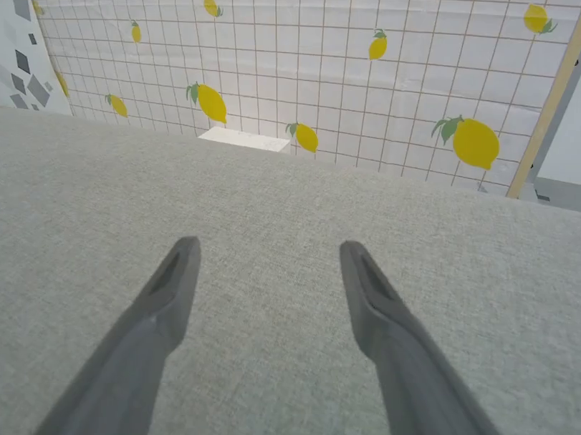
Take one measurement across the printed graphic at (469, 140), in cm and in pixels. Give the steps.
Physical size ≈ 11.4 cm
Endpoints: (437, 123), (496, 155)
Size in pixels = √((496 - 437)² + (155 - 123)²) = 67 px
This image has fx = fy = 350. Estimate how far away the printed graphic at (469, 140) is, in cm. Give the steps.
Depth = focal length · physical size / size in pixels = 350 · 11.4 / 67 = 59.6 cm
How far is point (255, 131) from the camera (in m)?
0.82
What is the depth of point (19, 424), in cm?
10.8
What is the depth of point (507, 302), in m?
0.14
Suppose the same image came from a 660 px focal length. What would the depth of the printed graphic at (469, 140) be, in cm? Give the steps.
Depth = focal length · physical size / size in pixels = 660 · 11.4 / 67 = 112.3 cm
